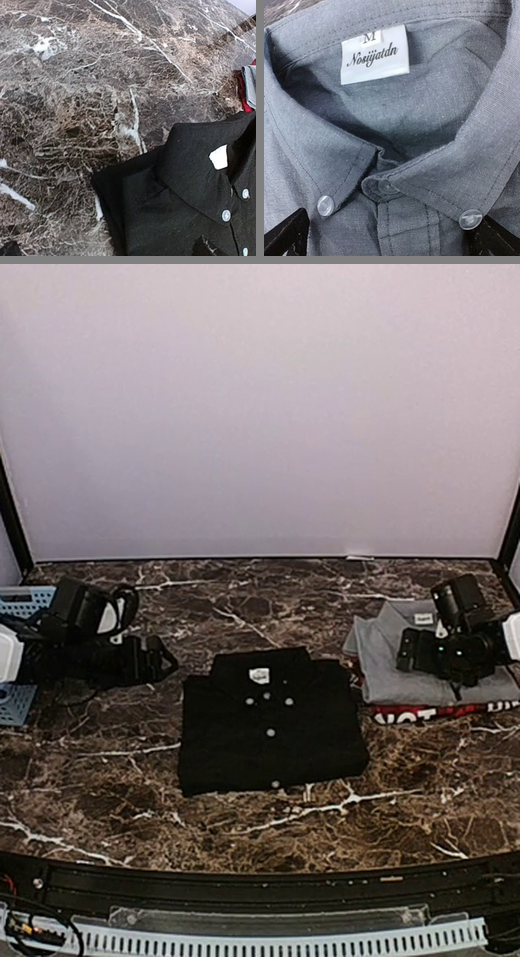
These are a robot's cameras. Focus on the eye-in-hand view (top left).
How far away along the pointing direction is the black buttoned shirt near (204, 220) from the gripper fingertips? Tell me briefly.
7.3 centimetres forward.
how much do we shift the wrist sideways to center the fingers on the black buttoned shirt near (204, 220)
Tell me briefly.
Close to 9.4 centimetres right.
